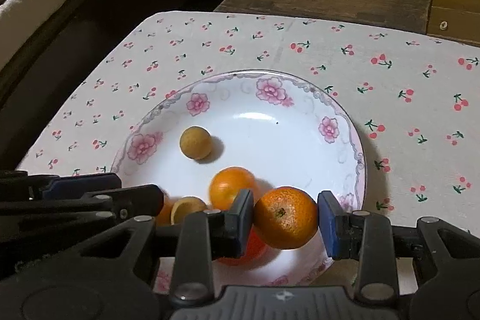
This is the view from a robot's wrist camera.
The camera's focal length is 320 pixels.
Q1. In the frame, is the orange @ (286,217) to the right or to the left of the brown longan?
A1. Right.

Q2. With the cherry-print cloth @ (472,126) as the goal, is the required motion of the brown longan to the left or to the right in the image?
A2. Right.

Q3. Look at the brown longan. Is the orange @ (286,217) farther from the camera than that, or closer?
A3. Closer.

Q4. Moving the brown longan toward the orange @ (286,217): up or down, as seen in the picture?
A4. Down.

